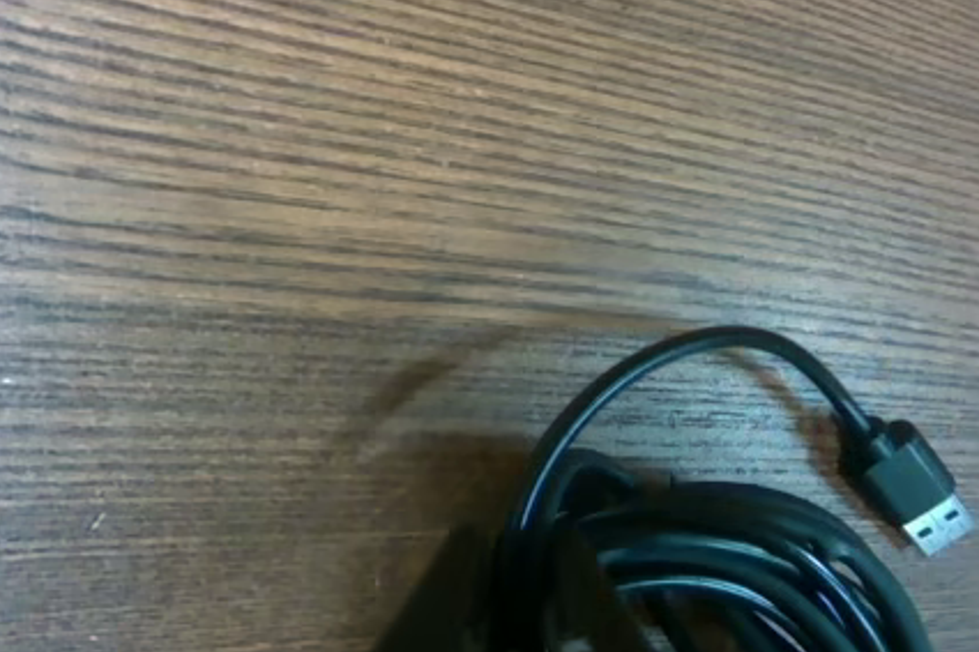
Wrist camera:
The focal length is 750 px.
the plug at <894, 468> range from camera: 13.8 centimeters
